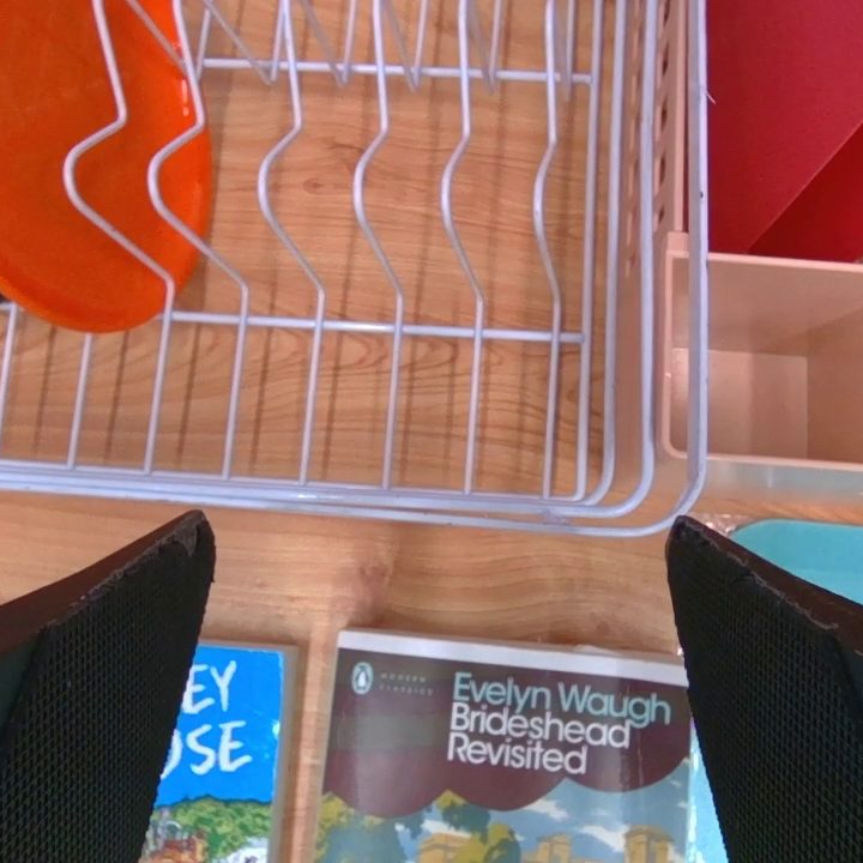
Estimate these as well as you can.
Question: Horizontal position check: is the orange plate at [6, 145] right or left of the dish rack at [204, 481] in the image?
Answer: left

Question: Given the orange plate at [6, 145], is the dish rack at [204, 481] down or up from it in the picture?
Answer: down

